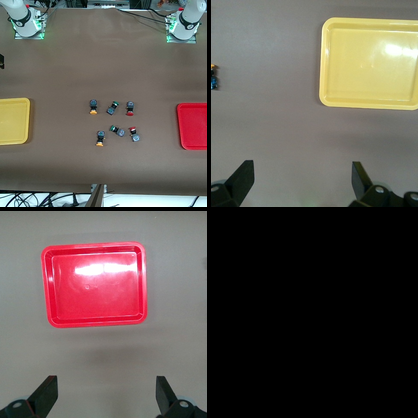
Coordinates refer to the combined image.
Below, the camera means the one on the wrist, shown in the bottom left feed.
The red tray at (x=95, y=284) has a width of 13.0 inches.
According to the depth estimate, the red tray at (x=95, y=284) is 22.2 inches from the camera.
